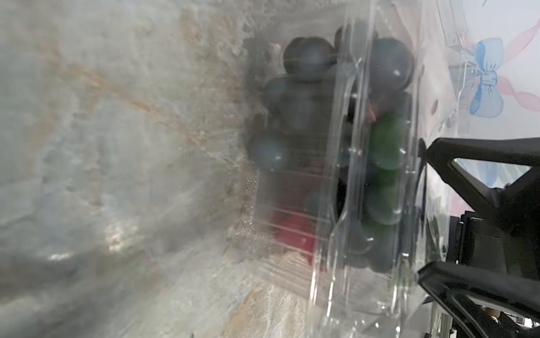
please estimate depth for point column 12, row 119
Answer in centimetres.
8.4
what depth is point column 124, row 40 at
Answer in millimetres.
100
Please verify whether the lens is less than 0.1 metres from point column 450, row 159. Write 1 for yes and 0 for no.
0
